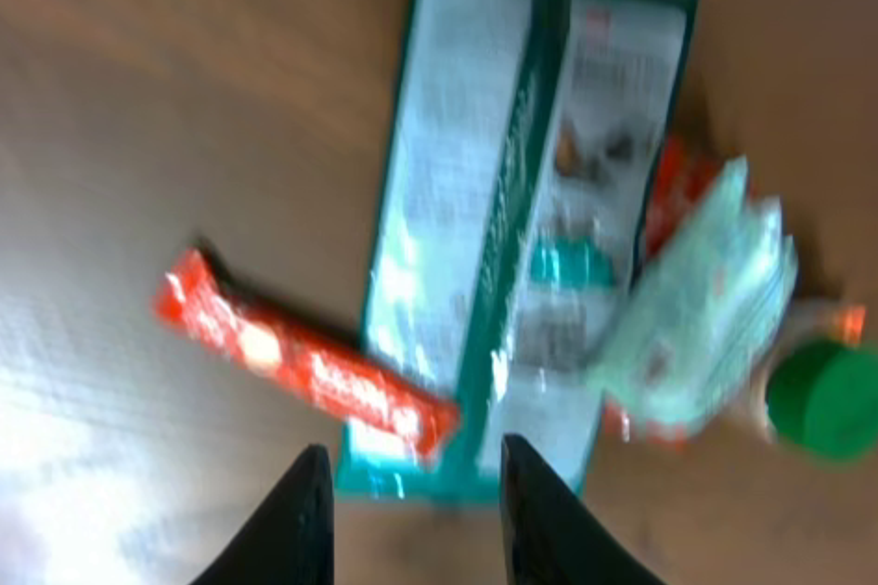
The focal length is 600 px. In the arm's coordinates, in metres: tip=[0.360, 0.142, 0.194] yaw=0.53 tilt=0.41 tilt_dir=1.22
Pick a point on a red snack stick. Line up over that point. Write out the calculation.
Red snack stick: at (253, 331)
Going straight down, the gripper lands at: (269, 272)
Gap right in the image ~ -0.009 m
Gap up in the image ~ -0.027 m
Image right, in the arm's axes = (cos(yaw), sin(yaw)) = (cos(0.53), sin(0.53)) = (0.863, 0.506)
Image up, in the arm's axes = (-sin(yaw), cos(yaw)) = (-0.506, 0.863)
Move = gap right * image right + gap up * image up = -0.009 * (0.863, 0.506) + (-0.027) * (-0.506, 0.863) = (0.006, -0.028) m
Target = tip + move = (0.360, 0.142) + (0.006, -0.028) = (0.366, 0.114) m
Length of the move = sqrt(0.006**2 + (-0.028)**2) = 0.029 m
Already lined up (within 0.02 m)? 0.029 >= 0.02, so no
